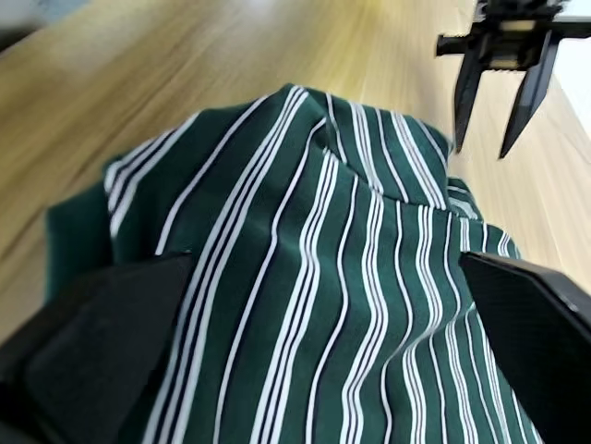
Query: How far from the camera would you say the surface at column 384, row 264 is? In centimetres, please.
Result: The depth is 16.2 centimetres.
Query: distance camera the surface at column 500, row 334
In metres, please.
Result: I'd say 0.074 metres.
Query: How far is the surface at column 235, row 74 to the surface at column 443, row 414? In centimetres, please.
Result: Straight line: 22.4 centimetres.
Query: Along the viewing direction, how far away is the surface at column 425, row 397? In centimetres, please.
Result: About 15.1 centimetres from the camera.
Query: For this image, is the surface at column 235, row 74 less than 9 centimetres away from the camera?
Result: No
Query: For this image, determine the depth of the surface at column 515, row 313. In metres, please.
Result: Its depth is about 0.068 metres.
